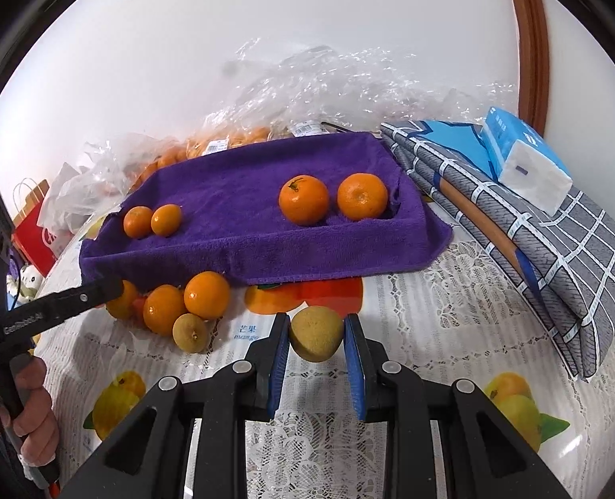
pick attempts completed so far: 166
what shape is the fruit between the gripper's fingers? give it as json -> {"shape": "round"}
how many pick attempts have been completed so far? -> 166 pick attempts have been completed so far.
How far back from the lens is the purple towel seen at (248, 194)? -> The camera sees the purple towel seen at (248, 194) at a depth of 27.1 centimeters.
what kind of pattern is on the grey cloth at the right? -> a checked pattern of pale lines
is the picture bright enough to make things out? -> yes, it's brightly lit and the things on the table are easy to make out.
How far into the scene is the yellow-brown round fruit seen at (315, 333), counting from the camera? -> Measured from the camera, the yellow-brown round fruit seen at (315, 333) is 10.2 centimeters away.
